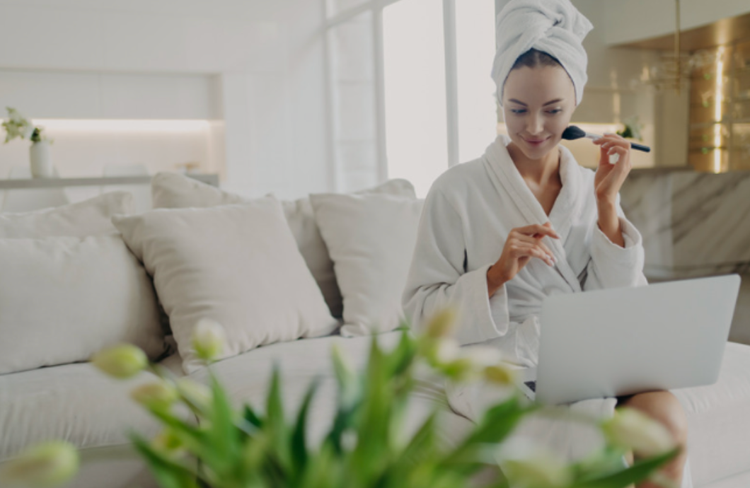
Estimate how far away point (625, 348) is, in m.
1.066
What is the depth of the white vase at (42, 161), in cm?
416.8
